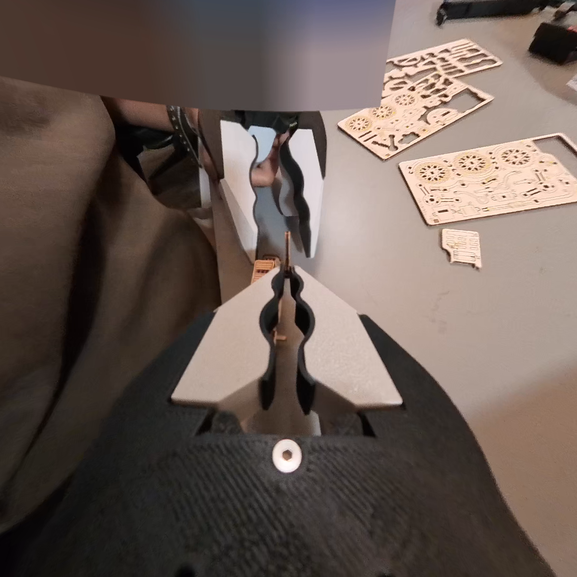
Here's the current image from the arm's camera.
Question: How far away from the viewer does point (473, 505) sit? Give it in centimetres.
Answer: 4.7

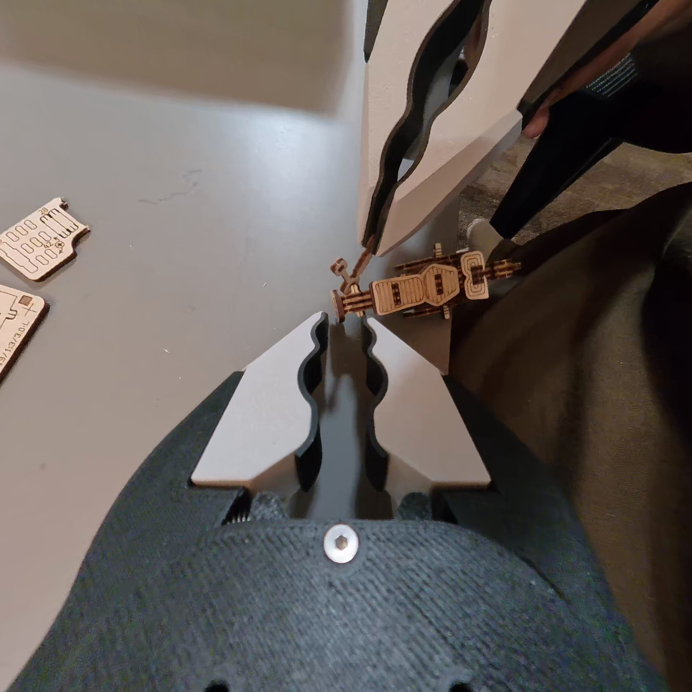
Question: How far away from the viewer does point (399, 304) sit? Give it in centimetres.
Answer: 12.8

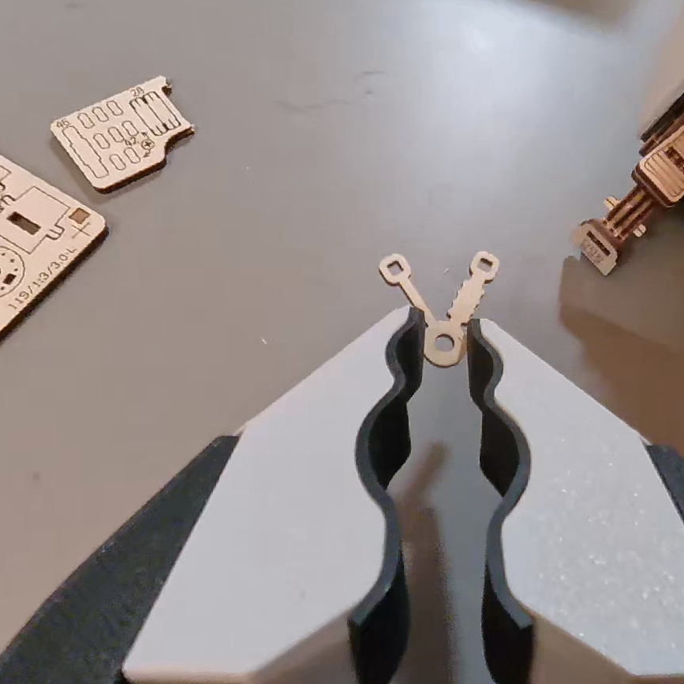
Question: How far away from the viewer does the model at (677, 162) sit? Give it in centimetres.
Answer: 16.7

